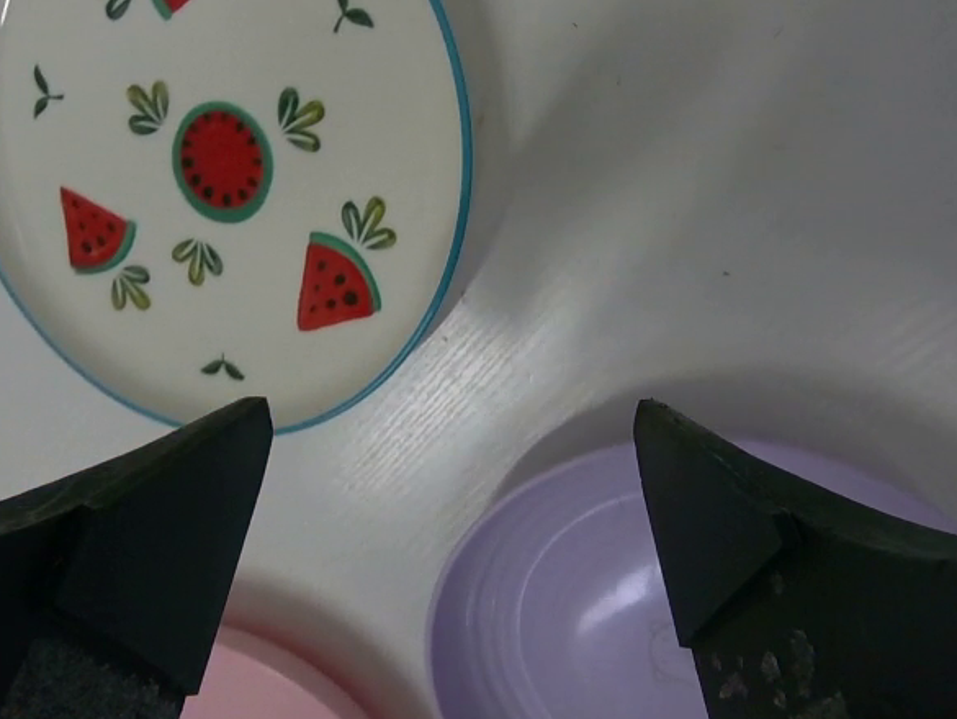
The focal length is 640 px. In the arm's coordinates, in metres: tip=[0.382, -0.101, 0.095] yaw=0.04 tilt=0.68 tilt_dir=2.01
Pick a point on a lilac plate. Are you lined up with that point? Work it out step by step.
Lilac plate: at (552, 631)
Spot straight below the gripper: (526, 335)
Error right in the image ≈ 0.012 m
Error up in the image ≈ -0.116 m
Image right, in the arm's axes = (cos(yaw), sin(yaw)) = (cos(0.04), sin(0.04)) = (0.999, 0.040)
Image up, in the arm's axes = (-sin(yaw), cos(yaw)) = (-0.040, 0.999)
Move = error right · image right + error up · image up = 0.012 · (0.999, 0.040) + (-0.116) · (-0.040, 0.999) = (0.017, -0.115) m
Goal = tip + move = (0.382, -0.101) + (0.017, -0.115) = (0.399, -0.216) m
Length of the move = √(0.017² + (-0.115)²) = 0.116 m
Lined up (within 0.02 m)? 0.116 ≥ 0.02, so no
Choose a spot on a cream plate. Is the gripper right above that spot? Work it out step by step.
Cream plate: at (215, 136)
Spot straight below the gripper: (526, 335)
Error right in the image ≈ -0.114 m
Error up in the image ≈ 0.067 m
Image right, in the arm's axes = (cos(yaw), sin(yaw)) = (cos(0.04), sin(0.04)) = (0.999, 0.040)
Image up, in the arm's axes = (-sin(yaw), cos(yaw)) = (-0.040, 0.999)
Move = error right · image right + error up · image up = -0.114 · (0.999, 0.040) + 0.067 · (-0.040, 0.999) = (-0.117, 0.062) m
Goal = tip + move = (0.382, -0.101) + (-0.117, 0.062) = (0.265, -0.039) m
Length of the move = √((-0.117)² + 0.062²) = 0.132 m
Lined up (within 0.02 m)? 0.132 ≥ 0.02, so no
